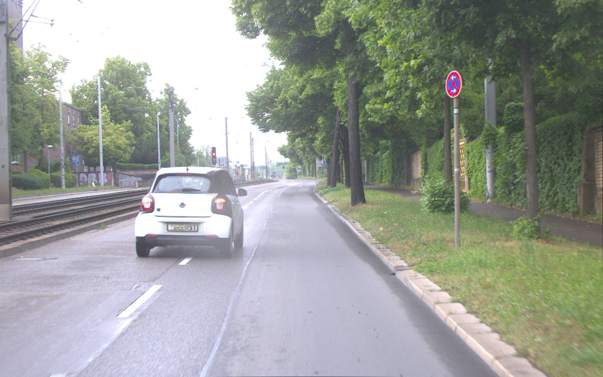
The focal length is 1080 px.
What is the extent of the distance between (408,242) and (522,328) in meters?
9.89

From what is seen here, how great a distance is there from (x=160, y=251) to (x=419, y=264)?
4.23m

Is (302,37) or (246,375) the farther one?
(302,37)

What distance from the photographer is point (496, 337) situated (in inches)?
362

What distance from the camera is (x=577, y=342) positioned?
8.16 m

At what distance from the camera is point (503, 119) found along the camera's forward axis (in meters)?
37.3

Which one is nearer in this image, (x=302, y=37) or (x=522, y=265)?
(x=522, y=265)

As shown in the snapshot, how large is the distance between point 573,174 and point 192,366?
69.0ft

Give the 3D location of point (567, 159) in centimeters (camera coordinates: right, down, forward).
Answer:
(712, -66, 2861)

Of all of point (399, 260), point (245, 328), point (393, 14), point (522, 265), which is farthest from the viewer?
point (393, 14)

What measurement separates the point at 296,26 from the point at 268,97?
102 ft

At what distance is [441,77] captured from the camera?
24770 mm

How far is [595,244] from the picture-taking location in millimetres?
18317

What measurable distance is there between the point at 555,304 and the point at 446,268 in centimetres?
474

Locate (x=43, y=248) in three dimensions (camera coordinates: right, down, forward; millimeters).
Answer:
(-4860, 1199, 20415)

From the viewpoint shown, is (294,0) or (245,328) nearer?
(245,328)

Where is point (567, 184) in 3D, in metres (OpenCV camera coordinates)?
(7.11, 0.01, 28.54)

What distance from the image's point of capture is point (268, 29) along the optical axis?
35.9 m

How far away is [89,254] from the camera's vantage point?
18.7 metres

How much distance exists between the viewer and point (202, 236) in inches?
675

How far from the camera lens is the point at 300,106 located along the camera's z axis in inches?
2589

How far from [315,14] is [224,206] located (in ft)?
58.4

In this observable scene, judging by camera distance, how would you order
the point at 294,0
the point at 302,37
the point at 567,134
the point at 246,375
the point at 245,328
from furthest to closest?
the point at 302,37 > the point at 294,0 > the point at 567,134 > the point at 245,328 > the point at 246,375
